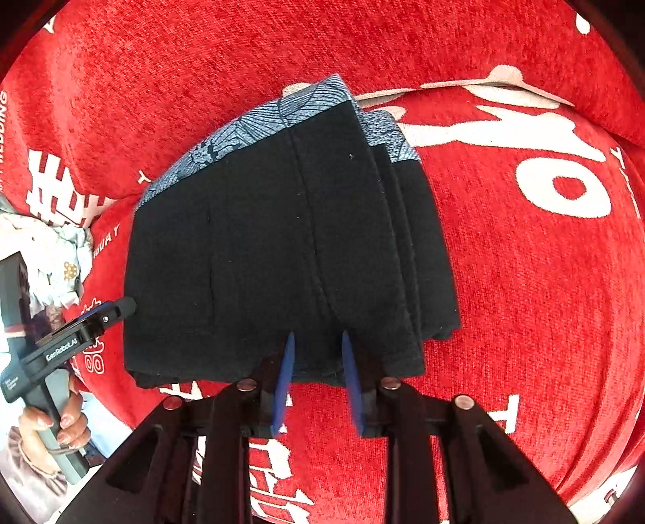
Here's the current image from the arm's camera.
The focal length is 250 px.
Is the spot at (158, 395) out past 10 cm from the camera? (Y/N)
Y.
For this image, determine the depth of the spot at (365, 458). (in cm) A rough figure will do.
Roughly 15 cm from the viewpoint.
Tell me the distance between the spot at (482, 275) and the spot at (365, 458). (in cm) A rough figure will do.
It comes to 16 cm.
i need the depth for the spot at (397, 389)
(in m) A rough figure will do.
About 0.07 m from the camera.
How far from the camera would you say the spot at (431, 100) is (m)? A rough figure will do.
Somewhere near 0.18 m.
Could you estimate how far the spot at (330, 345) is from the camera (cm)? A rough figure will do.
Its depth is about 12 cm.
